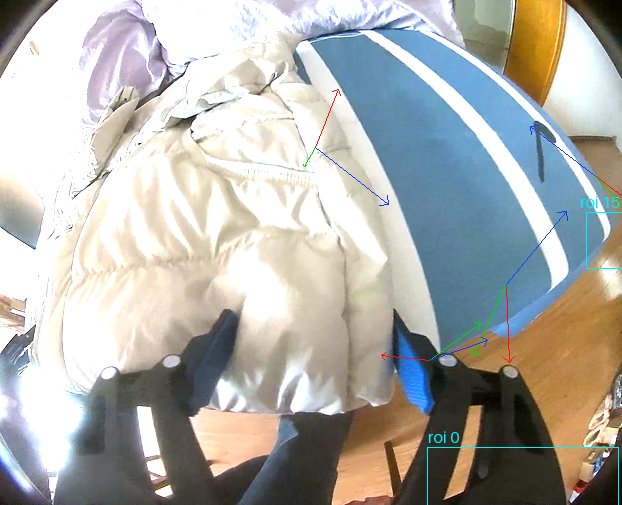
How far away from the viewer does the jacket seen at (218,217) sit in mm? From the viewpoint of this photo, the jacket seen at (218,217) is 146 mm away.
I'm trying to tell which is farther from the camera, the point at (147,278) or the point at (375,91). Measured from the camera, the farther of the point at (147,278) and the point at (375,91) is the point at (375,91).
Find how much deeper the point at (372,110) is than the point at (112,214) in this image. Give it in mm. With the point at (112,214) set to zero depth, the point at (372,110) sits at 40 mm.
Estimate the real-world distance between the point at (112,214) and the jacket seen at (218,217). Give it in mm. As the crow flies, the point at (112,214) to the jacket seen at (218,217) is 103 mm.
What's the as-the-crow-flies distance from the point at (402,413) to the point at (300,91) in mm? Straight-line distance, the point at (402,413) to the point at (300,91): 868 mm.
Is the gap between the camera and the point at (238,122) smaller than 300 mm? yes
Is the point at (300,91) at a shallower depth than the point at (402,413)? yes
